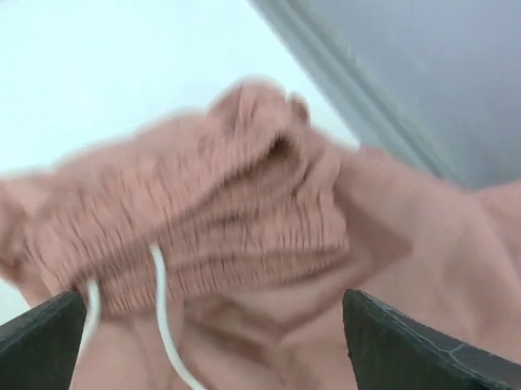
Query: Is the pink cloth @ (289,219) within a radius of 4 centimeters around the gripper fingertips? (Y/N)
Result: N
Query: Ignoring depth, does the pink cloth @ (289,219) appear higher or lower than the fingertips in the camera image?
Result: higher
